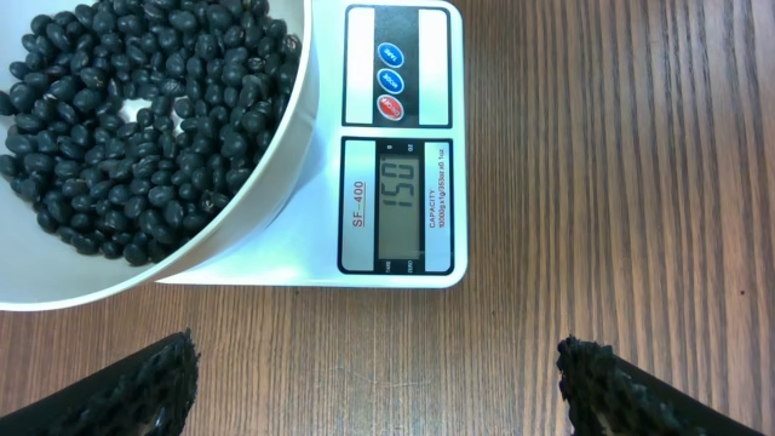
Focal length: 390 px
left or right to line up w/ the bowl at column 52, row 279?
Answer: Left.
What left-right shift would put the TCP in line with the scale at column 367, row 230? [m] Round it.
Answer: Left: 0.01 m.
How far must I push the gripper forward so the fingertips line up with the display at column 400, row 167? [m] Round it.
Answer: 0.12 m.
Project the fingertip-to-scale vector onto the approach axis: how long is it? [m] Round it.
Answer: 0.10 m.
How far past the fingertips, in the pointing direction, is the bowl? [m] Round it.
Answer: 0.04 m.
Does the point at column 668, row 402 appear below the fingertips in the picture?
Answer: Yes.
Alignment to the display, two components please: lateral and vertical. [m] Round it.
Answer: Right: 0.01 m, up: 0.01 m.
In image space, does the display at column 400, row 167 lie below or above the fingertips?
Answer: Above.
